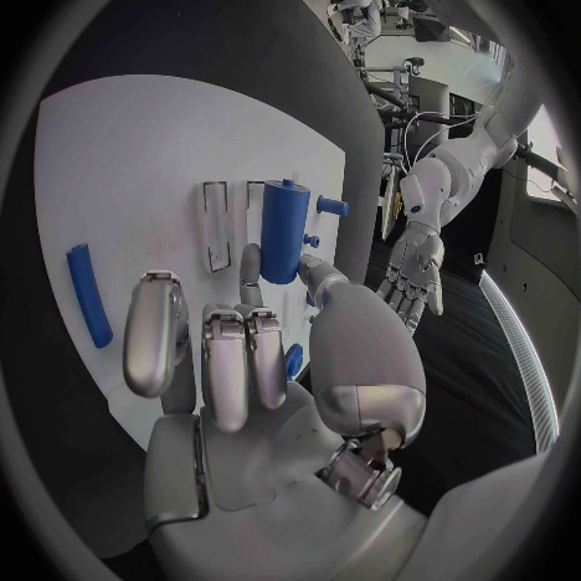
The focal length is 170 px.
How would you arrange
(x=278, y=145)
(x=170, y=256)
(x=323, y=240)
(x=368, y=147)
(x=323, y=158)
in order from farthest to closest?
1. (x=368, y=147)
2. (x=323, y=240)
3. (x=323, y=158)
4. (x=278, y=145)
5. (x=170, y=256)

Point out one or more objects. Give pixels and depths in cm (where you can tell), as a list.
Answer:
- small metal bracket [216, 221]: 11.4 cm
- blue rod [87, 294]
- blue cylinder [284, 230]

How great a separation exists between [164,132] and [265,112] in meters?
0.10

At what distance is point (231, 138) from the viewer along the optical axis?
0.11 meters

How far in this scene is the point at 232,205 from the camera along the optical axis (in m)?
0.12

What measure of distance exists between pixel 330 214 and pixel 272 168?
0.494ft

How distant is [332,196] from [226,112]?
0.20 meters

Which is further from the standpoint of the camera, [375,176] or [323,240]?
[375,176]

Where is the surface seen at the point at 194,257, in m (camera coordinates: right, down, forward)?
(-0.075, -0.021, 0.117)

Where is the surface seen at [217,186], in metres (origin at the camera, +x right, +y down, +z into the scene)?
(-0.052, -0.060, 0.104)

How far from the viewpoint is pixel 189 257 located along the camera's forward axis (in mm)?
114

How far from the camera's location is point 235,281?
0.514 feet

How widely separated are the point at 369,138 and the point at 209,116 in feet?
1.52

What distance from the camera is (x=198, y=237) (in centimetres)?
11.5

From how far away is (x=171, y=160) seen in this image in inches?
3.21

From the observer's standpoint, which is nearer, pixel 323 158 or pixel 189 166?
pixel 189 166

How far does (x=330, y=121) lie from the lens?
0.21m

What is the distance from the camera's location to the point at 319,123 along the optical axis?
19.4 cm
